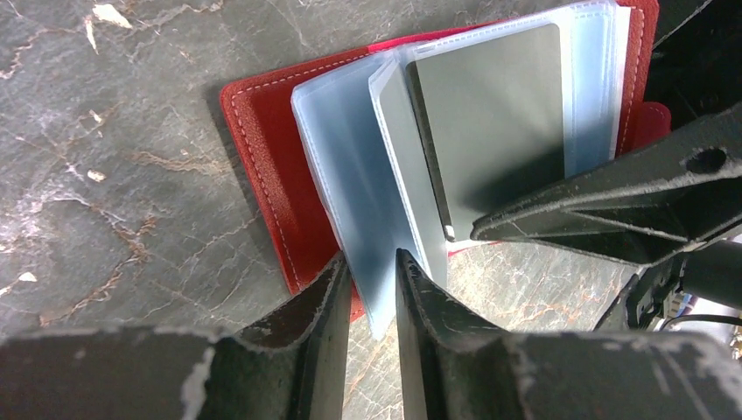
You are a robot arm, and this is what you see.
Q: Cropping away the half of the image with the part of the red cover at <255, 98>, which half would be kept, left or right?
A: Right
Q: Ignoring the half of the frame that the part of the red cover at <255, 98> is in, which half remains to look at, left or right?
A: Right
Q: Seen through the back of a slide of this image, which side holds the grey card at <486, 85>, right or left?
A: Left
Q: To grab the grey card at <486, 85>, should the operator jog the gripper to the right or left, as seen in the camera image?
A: Right
